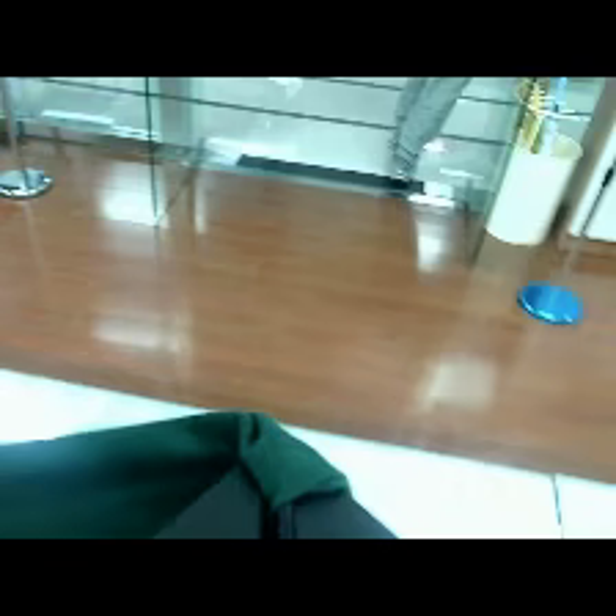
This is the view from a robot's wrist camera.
[request] What's the depth to the spot at (67, 141) (millimetres)? Format: JSON
[reply] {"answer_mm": 1279}
[request] Which of the spot at (210, 515) or the spot at (609, 254) is the shorter distance from the camera? Format: JSON
[reply] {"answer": "spot at (210, 515)"}
[request] Can you measure the spot at (210, 515) to the spot at (67, 141) (millimetres)? Format: JSON
[reply] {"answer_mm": 1282}
[request] For my depth test, please say which of the spot at (611, 350) and the spot at (526, 229) is the farther object. Format: JSON
[reply] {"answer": "spot at (526, 229)"}
[request] How far is the spot at (251, 133) from me, looking through this camera (millimetres)? Format: JSON
[reply] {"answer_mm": 1205}
